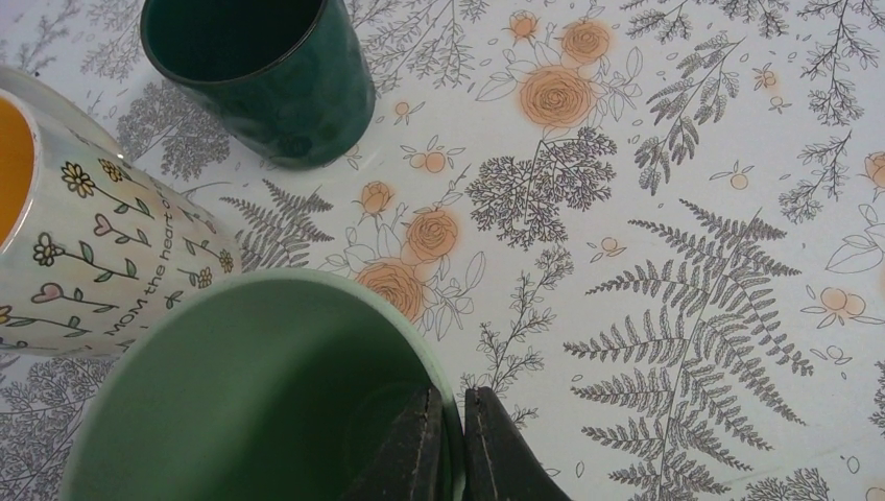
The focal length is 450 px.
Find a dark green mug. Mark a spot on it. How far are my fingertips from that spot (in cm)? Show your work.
Where the fingertips would meet: pixel (453, 412), depth: about 9.5 cm
Dark green mug: pixel (261, 73), depth: about 18.1 cm
Ahead = object depth - fingertip depth = 18.1 - 9.5 = 8.6 cm
Right of the fingertips: about -7.6 cm
Down from the fingertips: about -10.5 cm
Straight-line distance = sqrt(ahead^2 + right^2 + down^2) = sqrt(8.6^2 + (-7.6)^2 + (-10.5)^2) = 15.6 cm
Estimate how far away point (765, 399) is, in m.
0.196
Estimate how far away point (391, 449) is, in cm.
6.6
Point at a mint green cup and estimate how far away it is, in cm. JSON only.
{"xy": [240, 407], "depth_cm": 13.0}
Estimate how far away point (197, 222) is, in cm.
21.6
